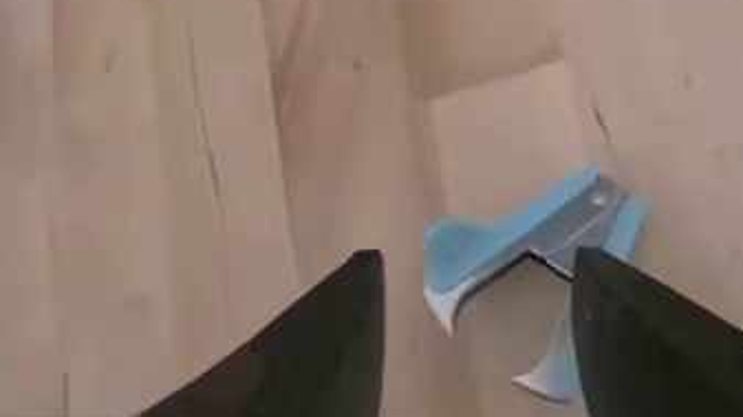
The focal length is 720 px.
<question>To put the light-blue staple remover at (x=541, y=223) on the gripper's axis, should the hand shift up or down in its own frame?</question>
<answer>down</answer>
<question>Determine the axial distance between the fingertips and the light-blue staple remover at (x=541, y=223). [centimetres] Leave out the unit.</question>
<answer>6.3</answer>
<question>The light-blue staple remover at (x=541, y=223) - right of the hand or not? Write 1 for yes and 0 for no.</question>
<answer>1</answer>
